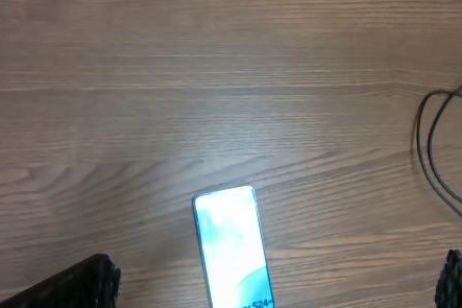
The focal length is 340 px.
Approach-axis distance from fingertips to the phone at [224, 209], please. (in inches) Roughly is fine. 11 in
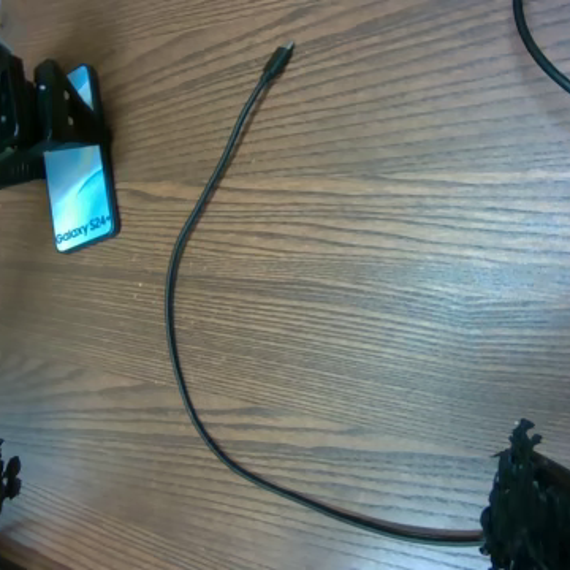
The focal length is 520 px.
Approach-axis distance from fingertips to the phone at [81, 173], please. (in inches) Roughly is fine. 15 in
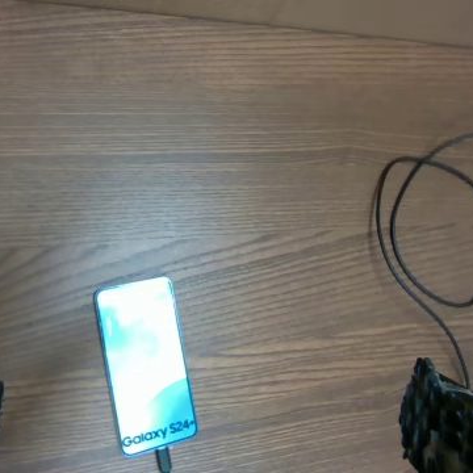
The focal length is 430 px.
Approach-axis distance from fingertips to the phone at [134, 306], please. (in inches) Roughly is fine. 11 in
